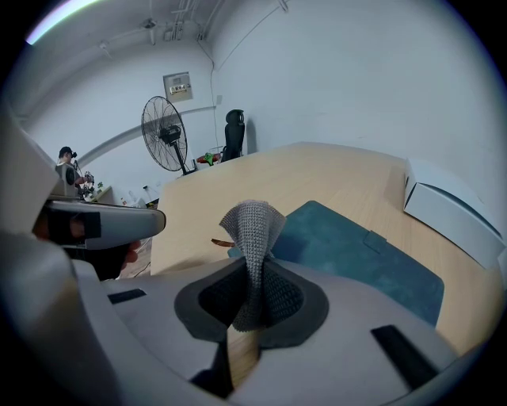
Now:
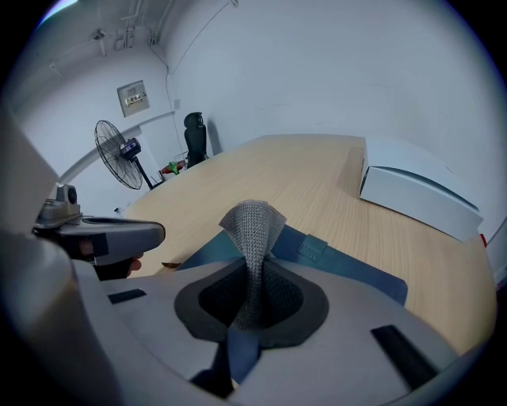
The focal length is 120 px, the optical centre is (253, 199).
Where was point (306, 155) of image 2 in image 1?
[351, 166]
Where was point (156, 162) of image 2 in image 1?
[191, 151]
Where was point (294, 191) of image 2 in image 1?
[346, 195]
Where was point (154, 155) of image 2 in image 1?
[190, 144]
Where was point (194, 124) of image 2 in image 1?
[235, 121]
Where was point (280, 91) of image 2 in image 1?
[326, 100]
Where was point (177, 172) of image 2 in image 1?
[211, 163]
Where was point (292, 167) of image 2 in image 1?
[340, 174]
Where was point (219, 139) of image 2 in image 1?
[256, 140]
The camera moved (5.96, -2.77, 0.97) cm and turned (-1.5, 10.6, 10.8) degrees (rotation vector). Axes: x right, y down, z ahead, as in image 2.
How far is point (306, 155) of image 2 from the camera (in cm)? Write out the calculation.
In image 1: (351, 166)
Lens distortion: too large to triangulate
Estimated depth ≈ 36.3 cm
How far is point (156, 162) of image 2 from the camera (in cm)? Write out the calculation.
In image 1: (191, 151)
Lens distortion: too large to triangulate
Estimated depth ≈ 176.3 cm
